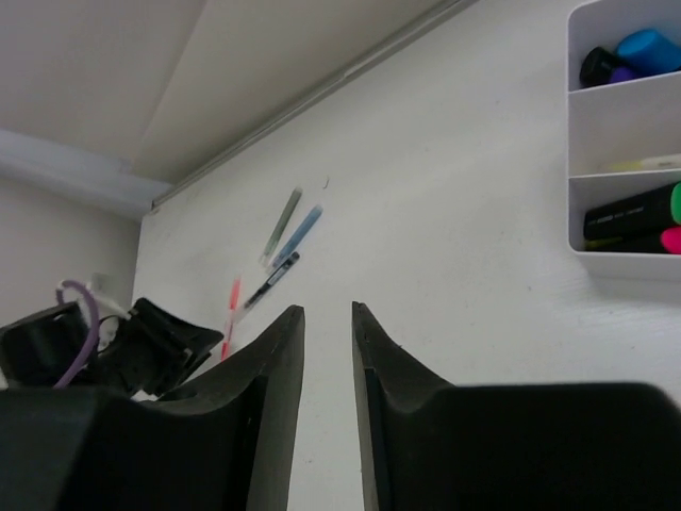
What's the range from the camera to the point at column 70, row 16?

Roughly 52.2 cm

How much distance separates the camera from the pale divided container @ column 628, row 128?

Roughly 28.8 cm

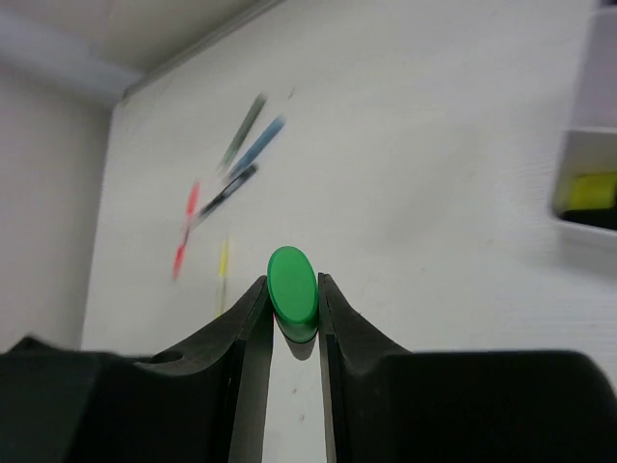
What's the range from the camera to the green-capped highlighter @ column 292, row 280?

Roughly 12.4 cm

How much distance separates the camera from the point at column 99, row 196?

Roughly 84.0 cm

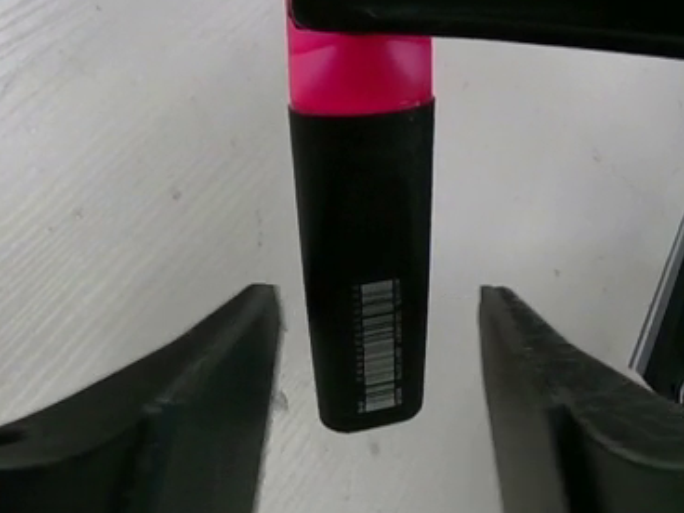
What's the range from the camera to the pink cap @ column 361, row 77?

Roughly 12.3 cm

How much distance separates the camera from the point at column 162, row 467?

Roughly 8.2 cm

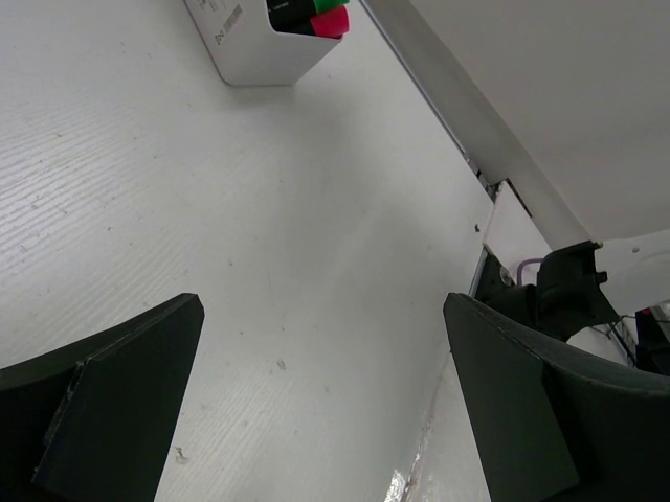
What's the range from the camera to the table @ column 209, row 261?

Roughly 28.8 cm

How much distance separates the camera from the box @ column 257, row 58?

Roughly 32.8 cm

